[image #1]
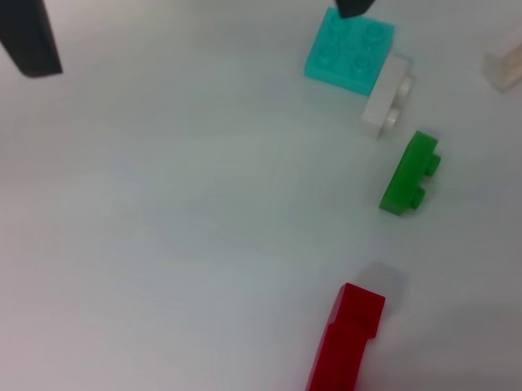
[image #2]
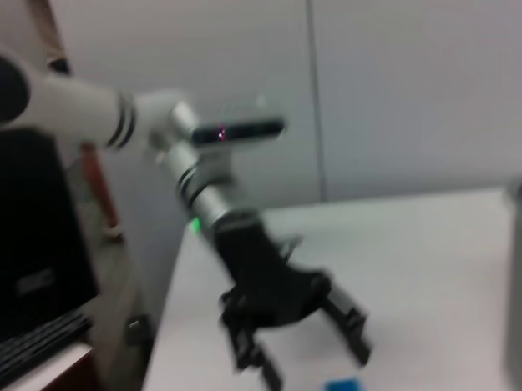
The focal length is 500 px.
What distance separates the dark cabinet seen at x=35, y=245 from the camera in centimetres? 74.7 cm
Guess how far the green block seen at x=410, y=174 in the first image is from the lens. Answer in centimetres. 20.3 cm
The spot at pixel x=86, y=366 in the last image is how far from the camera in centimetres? 87.0 cm
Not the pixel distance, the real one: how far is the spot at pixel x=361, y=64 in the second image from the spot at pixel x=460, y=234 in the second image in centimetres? 27.5 cm
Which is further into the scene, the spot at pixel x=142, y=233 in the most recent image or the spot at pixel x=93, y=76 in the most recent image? The spot at pixel x=142, y=233 in the most recent image
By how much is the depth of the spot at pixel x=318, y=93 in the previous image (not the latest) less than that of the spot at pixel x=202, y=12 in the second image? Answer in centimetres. 48.6 cm
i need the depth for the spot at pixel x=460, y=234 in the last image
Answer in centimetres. 67.8 cm
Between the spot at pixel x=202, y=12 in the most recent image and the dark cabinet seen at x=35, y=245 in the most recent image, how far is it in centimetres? 41.4 cm
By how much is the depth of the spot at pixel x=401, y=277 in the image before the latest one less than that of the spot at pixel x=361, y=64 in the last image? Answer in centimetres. 52.4 cm
